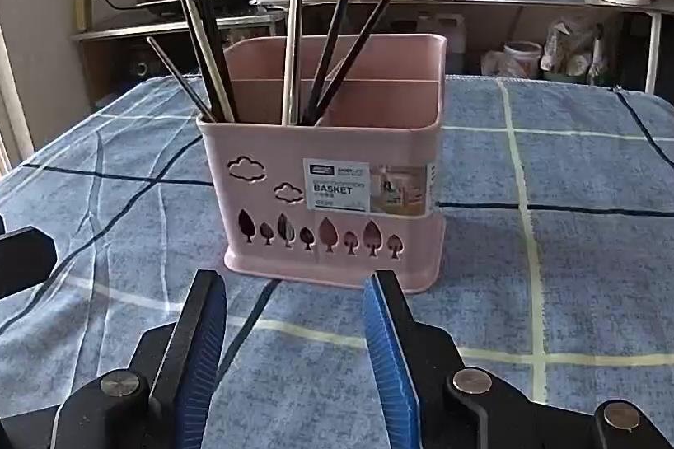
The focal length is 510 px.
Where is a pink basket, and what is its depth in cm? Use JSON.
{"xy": [365, 166], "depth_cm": 27.7}
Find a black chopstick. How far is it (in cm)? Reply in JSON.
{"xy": [315, 114], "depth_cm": 29.9}
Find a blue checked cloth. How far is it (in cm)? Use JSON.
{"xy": [607, 266], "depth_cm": 28.3}
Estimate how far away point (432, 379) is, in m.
0.080
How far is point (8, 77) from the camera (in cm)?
133.7
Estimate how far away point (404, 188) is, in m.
0.275
